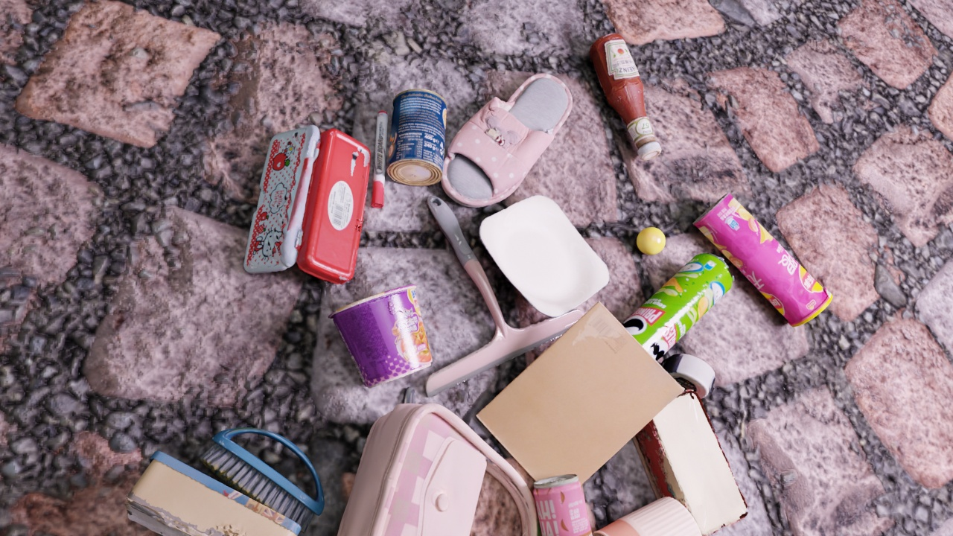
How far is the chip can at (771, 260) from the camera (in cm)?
100.5
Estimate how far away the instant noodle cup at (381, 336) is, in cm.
80.6
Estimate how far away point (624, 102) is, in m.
1.023
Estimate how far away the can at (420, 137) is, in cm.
92.3
